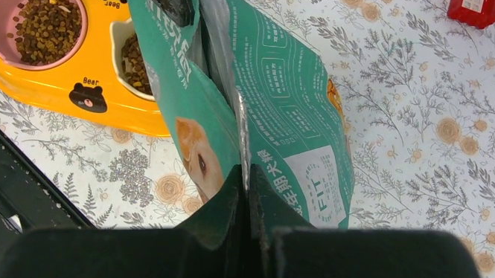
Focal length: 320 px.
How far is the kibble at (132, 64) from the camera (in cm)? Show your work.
Real size ≈ 7.5 cm
Opposite edges: (126, 39), (140, 91)
Size in pixels = √((140 - 126)² + (91 - 39)²) = 54 px
Depth = focal length × real size / size in pixels = 320 × 7.5 / 54 = 44.4 cm
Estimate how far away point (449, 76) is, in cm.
51.2
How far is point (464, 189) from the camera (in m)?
0.49
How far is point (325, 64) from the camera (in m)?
0.50
